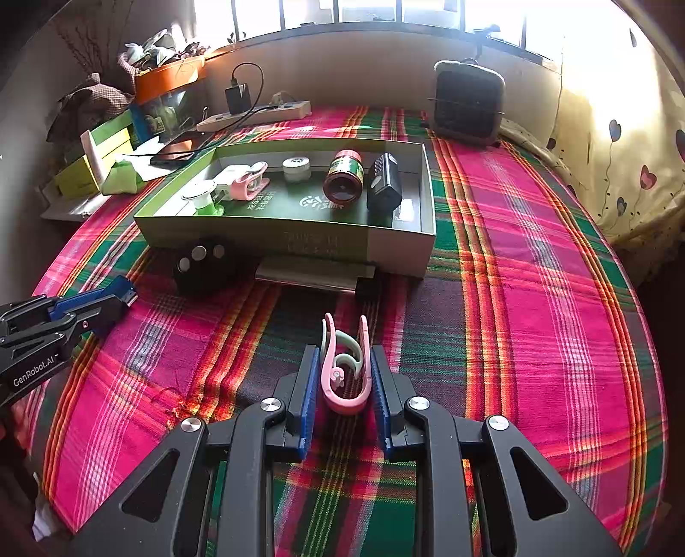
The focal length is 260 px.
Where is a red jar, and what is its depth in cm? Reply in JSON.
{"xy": [344, 175], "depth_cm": 19.2}
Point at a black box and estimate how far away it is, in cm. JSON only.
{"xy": [384, 182], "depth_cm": 18.5}
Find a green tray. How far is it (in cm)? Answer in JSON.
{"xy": [397, 251], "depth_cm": 14.9}
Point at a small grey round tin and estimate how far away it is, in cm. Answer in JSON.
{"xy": [296, 167], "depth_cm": 23.1}
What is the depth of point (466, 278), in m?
0.161
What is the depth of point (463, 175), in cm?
25.6
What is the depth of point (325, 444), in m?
0.104
